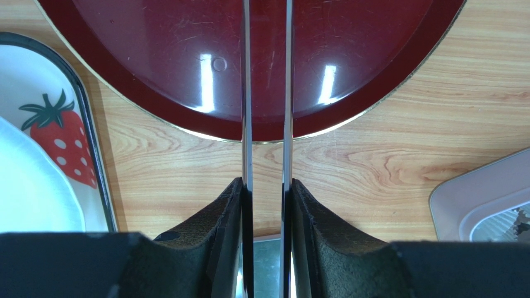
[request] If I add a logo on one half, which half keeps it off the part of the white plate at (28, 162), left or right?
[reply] right
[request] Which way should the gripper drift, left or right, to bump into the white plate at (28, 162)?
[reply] left
